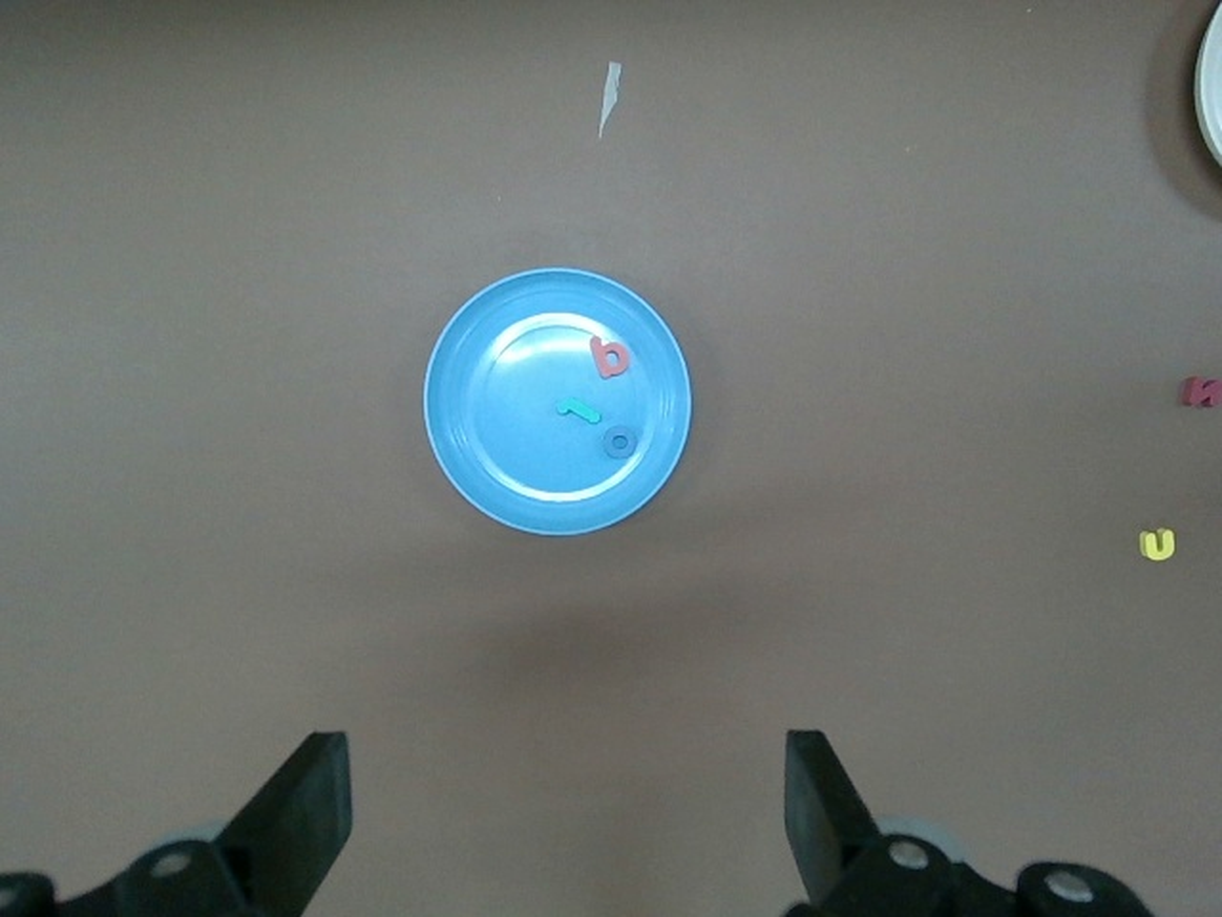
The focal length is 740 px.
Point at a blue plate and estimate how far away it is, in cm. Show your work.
Location: (558, 390)
Edges: (424, 402), (690, 402)
Size in the image = 690 - 424 = 266 px
True size ≈ 19.7 cm
Distance from the camera = focal length × true size / size in the image = 740 × 19.7 / 266 = 54.8 cm
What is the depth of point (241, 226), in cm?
54.8
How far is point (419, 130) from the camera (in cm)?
54.4
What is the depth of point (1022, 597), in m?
0.606
